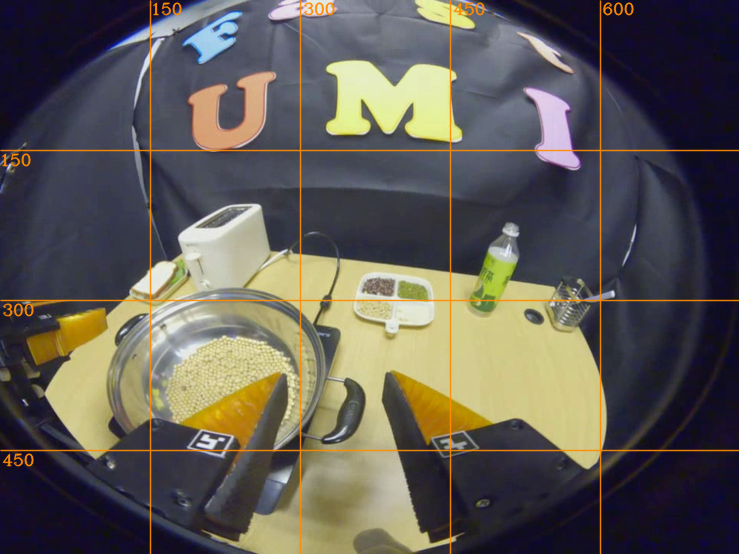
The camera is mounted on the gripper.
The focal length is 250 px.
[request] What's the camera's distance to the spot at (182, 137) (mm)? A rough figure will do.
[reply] Around 519 millimeters.
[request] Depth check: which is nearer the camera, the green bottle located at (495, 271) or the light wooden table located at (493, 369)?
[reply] The light wooden table.
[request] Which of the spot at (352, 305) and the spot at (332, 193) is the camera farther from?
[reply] The spot at (332, 193).
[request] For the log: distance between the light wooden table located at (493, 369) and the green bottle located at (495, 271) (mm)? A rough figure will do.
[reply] Around 206 millimeters.
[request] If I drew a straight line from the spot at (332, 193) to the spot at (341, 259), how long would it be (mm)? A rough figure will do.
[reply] Around 217 millimeters.
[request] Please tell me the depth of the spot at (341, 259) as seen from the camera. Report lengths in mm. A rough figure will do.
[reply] Around 652 millimeters.
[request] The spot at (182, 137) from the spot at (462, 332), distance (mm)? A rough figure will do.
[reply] Around 1043 millimeters.
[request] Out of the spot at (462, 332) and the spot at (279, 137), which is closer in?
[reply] The spot at (462, 332).
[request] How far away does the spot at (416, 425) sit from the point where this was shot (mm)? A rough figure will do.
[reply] Around 86 millimeters.
